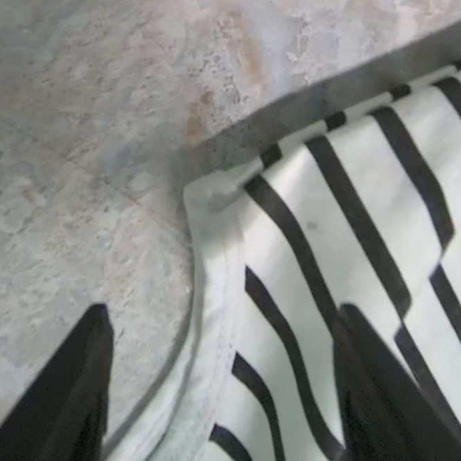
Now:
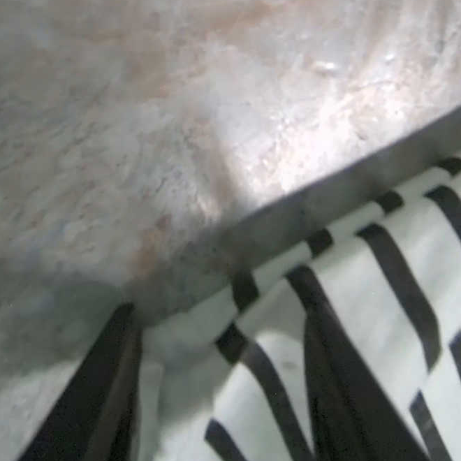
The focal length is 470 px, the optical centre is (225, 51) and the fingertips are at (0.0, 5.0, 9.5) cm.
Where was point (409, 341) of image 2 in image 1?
[414, 204]
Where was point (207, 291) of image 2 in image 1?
[243, 160]
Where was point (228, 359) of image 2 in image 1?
[255, 200]
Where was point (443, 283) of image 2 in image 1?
[445, 156]
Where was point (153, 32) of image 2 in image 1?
out of view
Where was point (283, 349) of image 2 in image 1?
[306, 210]
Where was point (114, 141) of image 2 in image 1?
[167, 27]
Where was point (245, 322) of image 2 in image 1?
[270, 175]
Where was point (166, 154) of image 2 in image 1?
[207, 40]
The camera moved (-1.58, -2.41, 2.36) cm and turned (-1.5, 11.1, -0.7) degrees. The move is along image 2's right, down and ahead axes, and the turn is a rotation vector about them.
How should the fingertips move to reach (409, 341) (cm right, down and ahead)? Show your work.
Same point in image 1: (414, 204)
Lens distortion: small
Without the rotation = (414, 204) rotated by (1.5, -11.1, 0.7) degrees = (312, 184)
Parallax in y = 184 − 341 = -157 px
Pixels from centre = 184 − 51 = 133 px
Depth = (focal length × move down − pixels from centre × move ahead) / parallax = (470 × (-2.41) − 133 × 2.36) / (-157) = (-1132.7 − 313.88) / (-157) = -1446.58 / (-157) = 9.2 cm
Right of the camera ≈ 3.6 cm
Down from the camera ≈ 5.3 cm
From the fingertips = (right, down, depth) − fingertips = (3.6, 5.3, 9.2) − (0.0, 5.0, 9.5) = (3.6, 0.3, -0.3) cm
Is that point where the fingertips would close? maybe
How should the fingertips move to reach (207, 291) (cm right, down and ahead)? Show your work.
Same point in image 1: (243, 160)
Lens distortion: small
Without the rotation = (243, 160) rotated by (1.5, -11.1, 0.7) degrees = (150, 148)
Parallax in y = 148 − 291 = -143 px
Pixels from centre = 148 − 51 = 97 px
Depth = (focal length × move down − pixels from centre × move ahead) / parallax = (470 × (-2.41) − 97 × 2.36) / (-143) = (-1132.7 − 228.92) / (-143) = -1361.62 / (-143) = 9.5 cm
Right of the camera ≈ -0.4 cm
Down from the camera ≈ 4.5 cm
From the fingertips = (right, down, depth) − fingertips = (-0.4, 4.5, 9.5) − (0.0, 5.0, 9.5) = (-0.4, -0.5, 0.0) cm
Is that point where the fingertips would close? yes
